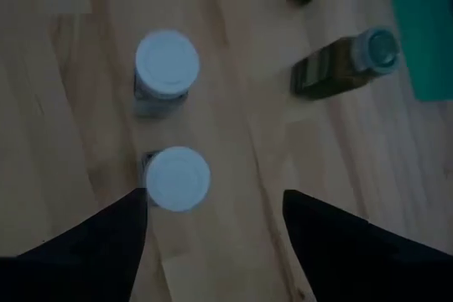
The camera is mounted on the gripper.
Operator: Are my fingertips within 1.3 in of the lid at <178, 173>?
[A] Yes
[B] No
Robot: B
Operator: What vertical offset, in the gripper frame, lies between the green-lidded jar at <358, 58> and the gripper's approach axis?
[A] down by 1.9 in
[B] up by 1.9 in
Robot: B
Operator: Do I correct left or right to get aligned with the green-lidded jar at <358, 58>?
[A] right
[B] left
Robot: A
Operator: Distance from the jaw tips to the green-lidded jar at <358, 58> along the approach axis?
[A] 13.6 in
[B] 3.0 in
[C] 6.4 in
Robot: C
